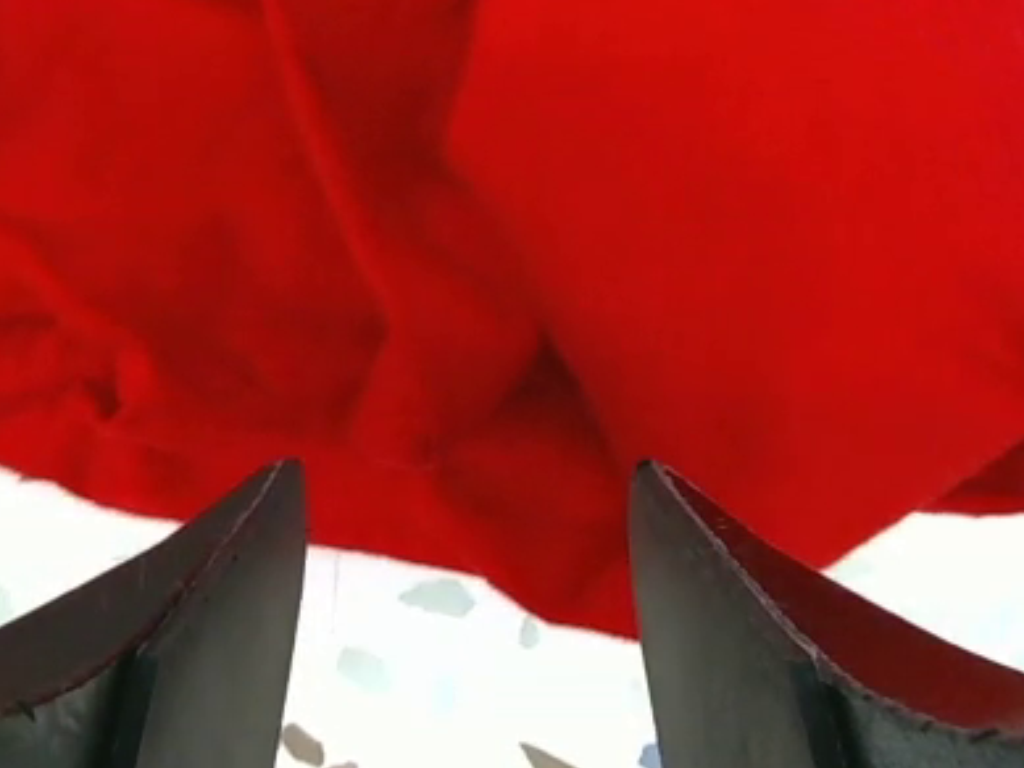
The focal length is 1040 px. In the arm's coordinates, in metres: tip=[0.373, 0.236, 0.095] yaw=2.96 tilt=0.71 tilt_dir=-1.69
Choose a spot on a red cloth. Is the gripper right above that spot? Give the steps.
Red cloth: pixel (480, 114)
Spot straight below the gripper: (484, 399)
Error right in the picture ≈ 0.000 m
Error up in the picture ≈ 0.058 m
Picture right, in the arm's axes = (cos(yaw), sin(yaw)) = (cos(2.96), sin(2.96)) = (-0.984, 0.181)
Picture up, in the arm's axes = (-sin(yaw), cos(yaw)) = (-0.181, -0.984)
Move = error right × picture right + error up × picture up = 0.000 × (-0.984, 0.181) + 0.058 × (-0.181, -0.984) = (-0.010, -0.057) m
Target = tip + move = (0.373, 0.236) + (-0.010, -0.057) = (0.363, 0.179) m
Distance to move = √((-0.010)² + (-0.057)²) = 0.058 m
Lined up (within 0.02 m)? 0.058 ≥ 0.02, so no
